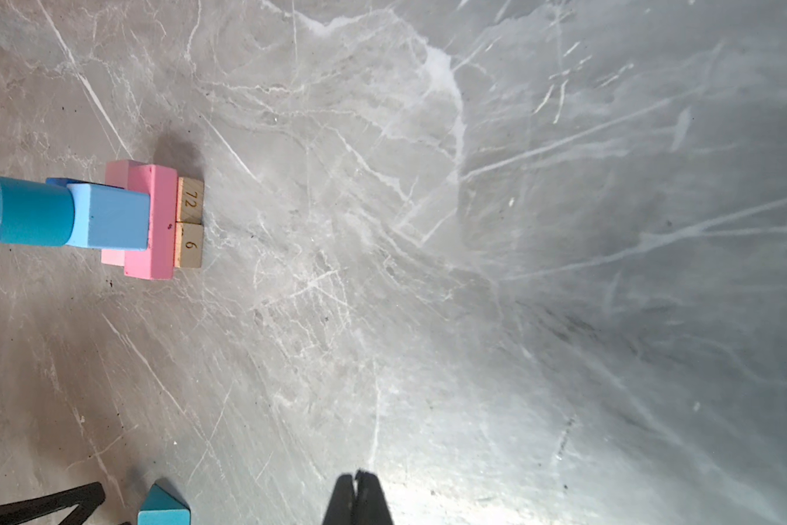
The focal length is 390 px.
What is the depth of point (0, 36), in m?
0.464
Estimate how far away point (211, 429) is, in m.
0.234
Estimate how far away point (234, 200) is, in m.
0.224
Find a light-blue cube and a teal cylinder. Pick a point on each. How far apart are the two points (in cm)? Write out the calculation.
Light-blue cube: at (109, 210), depth ≈ 20.2 cm
Teal cylinder: at (35, 205), depth ≈ 18.8 cm
Offset across the image ≈ 2.7 cm
Depth offset = 20.2 - 18.8 = 1.4 cm
Distance = √(offset across the image² + depth offset²) = √(2.7² + 1.4²) = 3.0 cm
